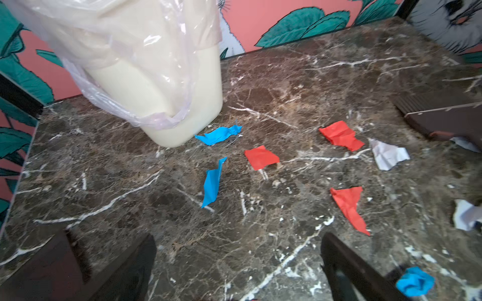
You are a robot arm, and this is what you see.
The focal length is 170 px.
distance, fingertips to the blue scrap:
28.7 cm.
